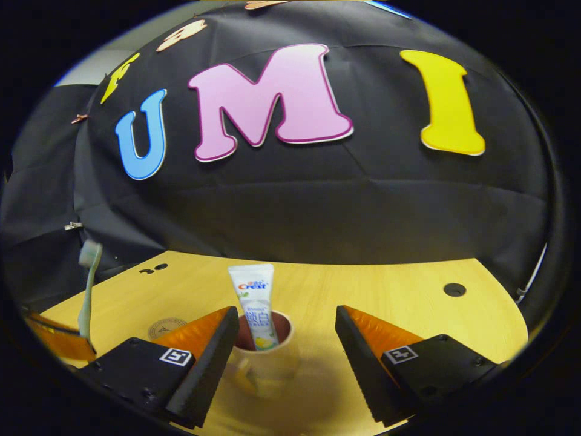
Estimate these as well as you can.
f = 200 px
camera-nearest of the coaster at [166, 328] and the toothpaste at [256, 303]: toothpaste
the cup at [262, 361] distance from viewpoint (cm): 14.5
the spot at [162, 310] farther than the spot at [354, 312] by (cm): 20.0
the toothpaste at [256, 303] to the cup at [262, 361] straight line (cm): 7.5
